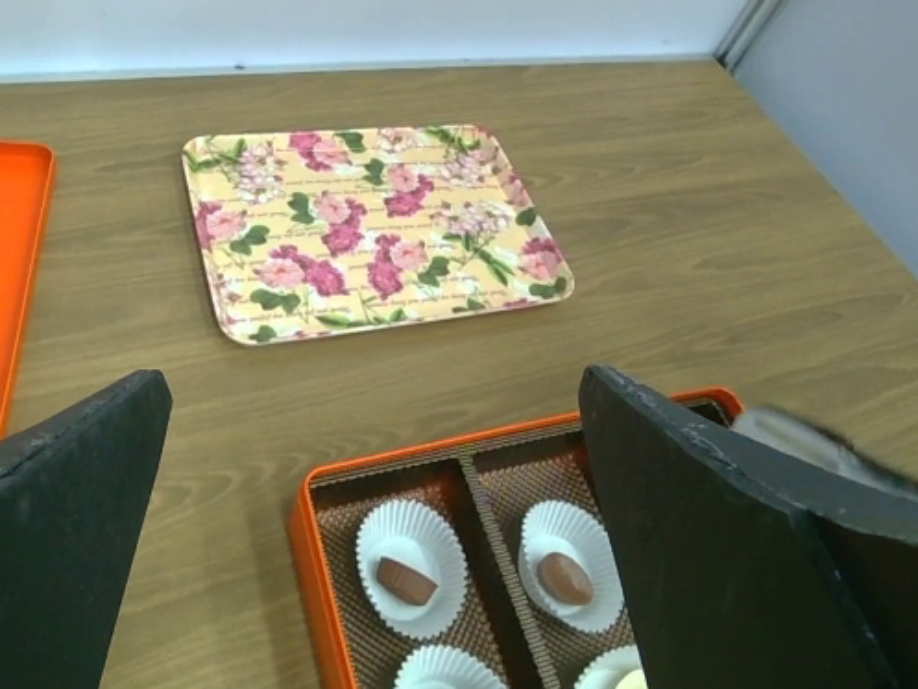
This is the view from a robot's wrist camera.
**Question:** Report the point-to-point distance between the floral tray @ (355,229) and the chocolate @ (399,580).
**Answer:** 28.7 centimetres.

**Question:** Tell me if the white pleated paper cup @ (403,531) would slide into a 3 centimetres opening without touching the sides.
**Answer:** No.

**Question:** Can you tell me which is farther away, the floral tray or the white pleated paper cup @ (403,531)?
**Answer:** The floral tray.

